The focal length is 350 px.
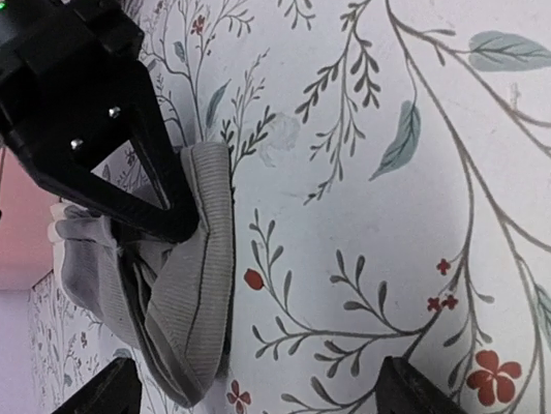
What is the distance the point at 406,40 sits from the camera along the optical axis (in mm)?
108

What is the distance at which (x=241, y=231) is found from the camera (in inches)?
5.92

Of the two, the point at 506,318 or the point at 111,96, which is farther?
the point at 111,96

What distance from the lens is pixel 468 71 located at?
0.303 feet

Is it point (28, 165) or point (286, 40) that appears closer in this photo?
point (28, 165)

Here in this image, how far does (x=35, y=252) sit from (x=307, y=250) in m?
0.337

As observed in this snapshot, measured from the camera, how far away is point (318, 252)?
12.3 cm

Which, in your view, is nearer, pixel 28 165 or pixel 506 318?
pixel 506 318

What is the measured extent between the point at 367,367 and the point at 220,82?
0.150 metres

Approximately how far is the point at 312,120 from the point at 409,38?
0.048m

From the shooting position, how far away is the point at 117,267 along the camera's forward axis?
174 millimetres

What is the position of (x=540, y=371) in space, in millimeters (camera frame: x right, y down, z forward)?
(70, 43, 68)

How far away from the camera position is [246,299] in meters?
0.143

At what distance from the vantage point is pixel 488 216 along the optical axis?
0.281 feet

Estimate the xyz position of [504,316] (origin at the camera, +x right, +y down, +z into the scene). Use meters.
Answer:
(0.062, 0.029, 0.078)

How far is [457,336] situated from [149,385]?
18.0cm

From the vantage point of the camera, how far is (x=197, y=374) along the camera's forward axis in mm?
134

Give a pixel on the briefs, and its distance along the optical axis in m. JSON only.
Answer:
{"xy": [193, 299], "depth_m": 0.142}
